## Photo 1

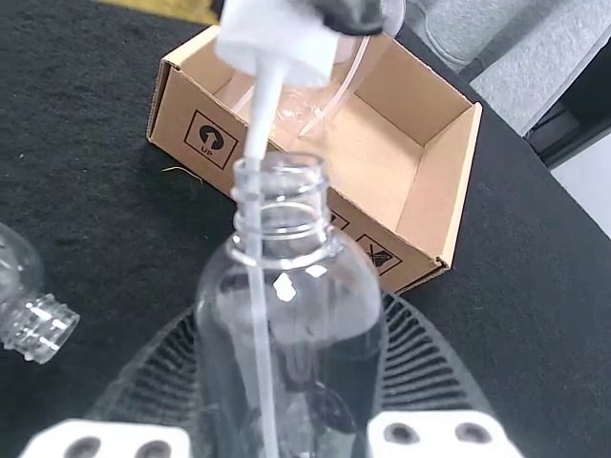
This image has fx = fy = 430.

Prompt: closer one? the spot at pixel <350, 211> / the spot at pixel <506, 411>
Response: The spot at pixel <350, 211>.

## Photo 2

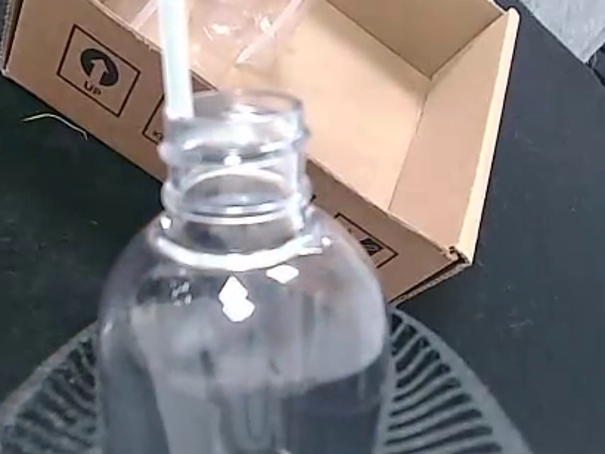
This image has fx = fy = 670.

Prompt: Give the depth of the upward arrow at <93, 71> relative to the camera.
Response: Around 19.2 cm.

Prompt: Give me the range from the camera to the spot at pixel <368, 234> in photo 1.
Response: Around 20.6 cm.

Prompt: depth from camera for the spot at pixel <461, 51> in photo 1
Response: Around 48.4 cm.

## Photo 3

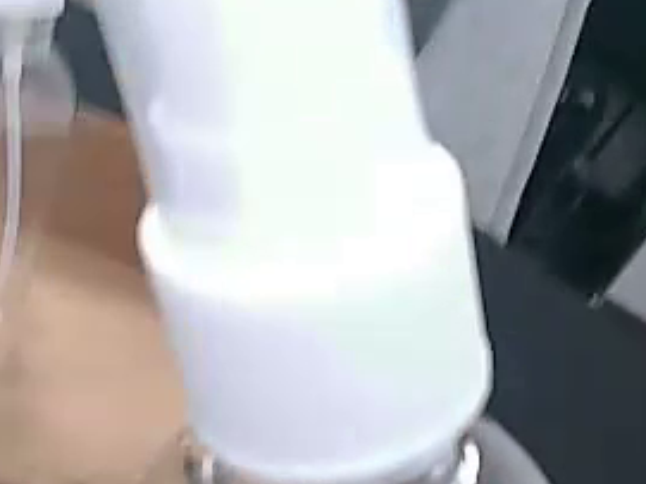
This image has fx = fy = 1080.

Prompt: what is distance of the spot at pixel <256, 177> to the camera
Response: Around 7.2 cm.

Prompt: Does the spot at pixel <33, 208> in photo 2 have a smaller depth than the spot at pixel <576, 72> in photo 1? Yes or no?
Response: Yes.

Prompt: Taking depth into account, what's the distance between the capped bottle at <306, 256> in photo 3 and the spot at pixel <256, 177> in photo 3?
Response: Around 0.6 cm.

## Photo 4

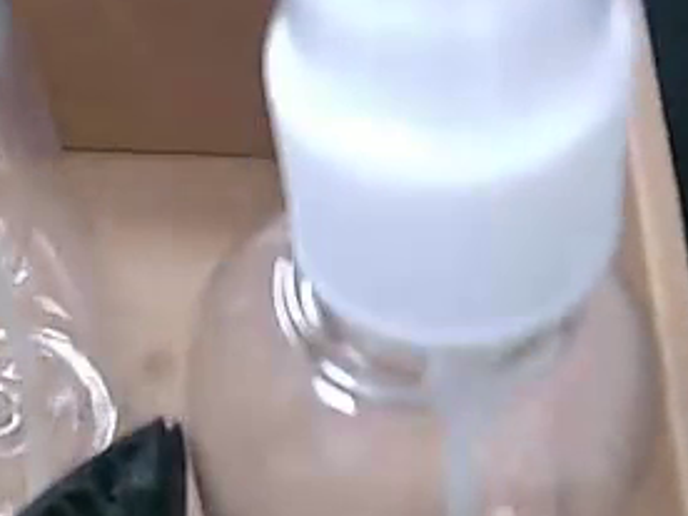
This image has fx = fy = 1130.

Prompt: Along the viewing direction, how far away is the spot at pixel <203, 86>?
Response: Around 21.1 cm.

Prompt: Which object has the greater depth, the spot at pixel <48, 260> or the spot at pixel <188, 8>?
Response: The spot at pixel <188, 8>.

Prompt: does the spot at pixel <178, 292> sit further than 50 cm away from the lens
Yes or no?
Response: No.

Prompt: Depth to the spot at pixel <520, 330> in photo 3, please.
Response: Around 42.3 cm.

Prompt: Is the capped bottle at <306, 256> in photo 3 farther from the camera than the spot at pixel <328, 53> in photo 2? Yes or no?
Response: No.

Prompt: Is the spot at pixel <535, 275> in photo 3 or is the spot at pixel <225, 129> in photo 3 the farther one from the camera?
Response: The spot at pixel <535, 275> in photo 3.

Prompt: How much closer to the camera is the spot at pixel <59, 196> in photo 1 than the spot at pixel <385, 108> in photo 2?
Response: 11.2 cm.

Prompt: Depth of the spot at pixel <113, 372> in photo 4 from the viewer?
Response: Around 19.5 cm.

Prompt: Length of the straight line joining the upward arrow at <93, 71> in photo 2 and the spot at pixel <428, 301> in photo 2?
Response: Around 14.6 cm.

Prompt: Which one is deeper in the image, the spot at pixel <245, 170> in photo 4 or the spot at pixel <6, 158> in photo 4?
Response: The spot at pixel <245, 170> in photo 4.

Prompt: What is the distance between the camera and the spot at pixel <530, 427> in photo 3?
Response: Around 38.0 cm.

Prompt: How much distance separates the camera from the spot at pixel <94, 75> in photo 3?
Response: Around 44.8 cm.

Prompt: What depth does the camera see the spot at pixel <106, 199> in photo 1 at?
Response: Around 19.3 cm.

